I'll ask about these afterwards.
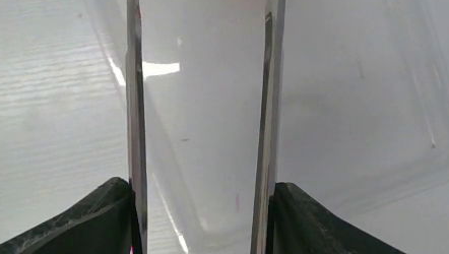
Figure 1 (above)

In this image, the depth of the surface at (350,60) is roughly 36 centimeters.
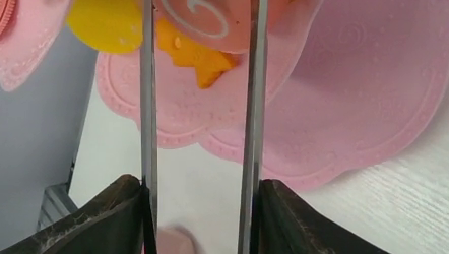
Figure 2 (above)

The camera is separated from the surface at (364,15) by 30 centimeters.
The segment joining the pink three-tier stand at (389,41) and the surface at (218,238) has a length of 23 centimeters.
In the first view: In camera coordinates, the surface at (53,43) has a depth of 34 centimeters.
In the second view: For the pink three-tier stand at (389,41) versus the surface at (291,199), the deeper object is the pink three-tier stand at (389,41).
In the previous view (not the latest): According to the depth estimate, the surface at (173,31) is 34 centimeters from the camera.
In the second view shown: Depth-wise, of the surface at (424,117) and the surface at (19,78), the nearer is the surface at (19,78).
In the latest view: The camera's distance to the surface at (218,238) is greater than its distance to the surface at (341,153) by 10 centimeters.
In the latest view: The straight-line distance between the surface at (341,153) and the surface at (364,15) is 9 centimeters.
